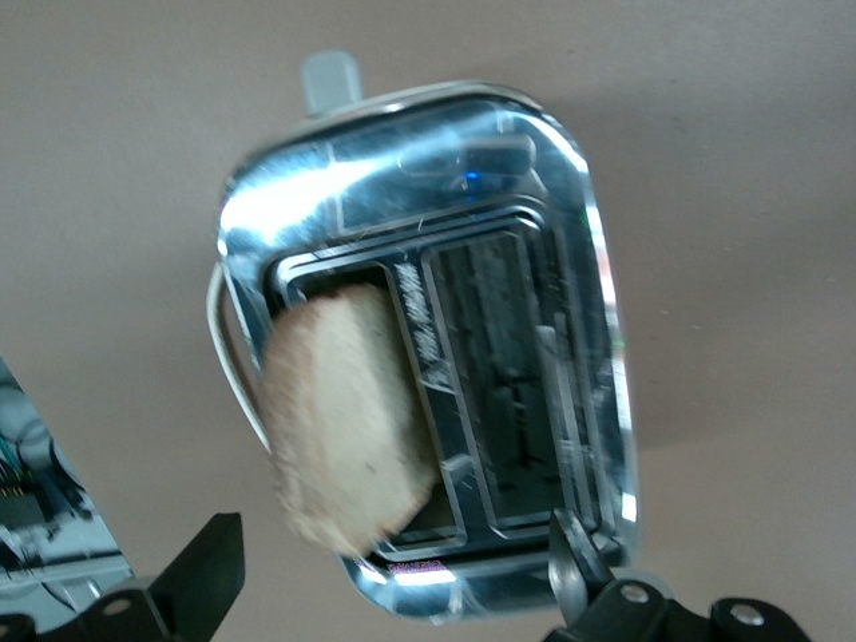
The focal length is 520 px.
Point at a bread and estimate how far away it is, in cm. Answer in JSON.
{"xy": [352, 451], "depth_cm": 19.1}
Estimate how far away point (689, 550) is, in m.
0.460
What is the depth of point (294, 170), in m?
0.189
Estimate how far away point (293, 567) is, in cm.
50.5
